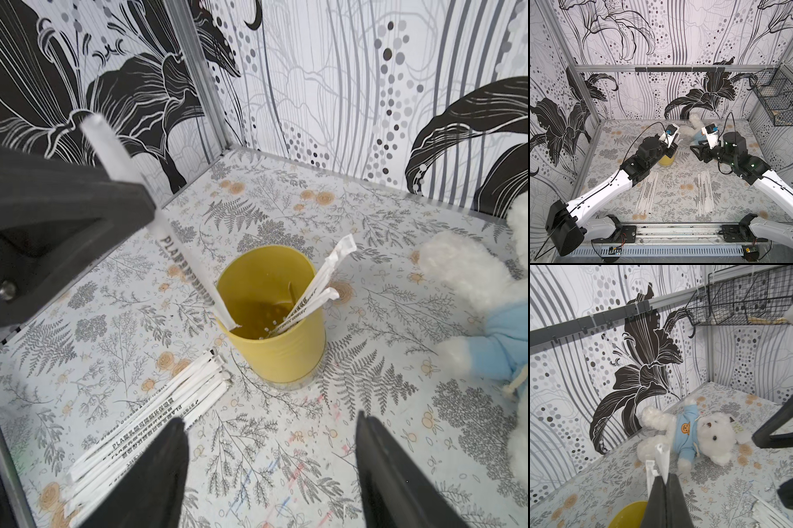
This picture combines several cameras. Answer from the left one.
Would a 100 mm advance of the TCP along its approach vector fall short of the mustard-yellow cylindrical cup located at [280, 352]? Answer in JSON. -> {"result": true}
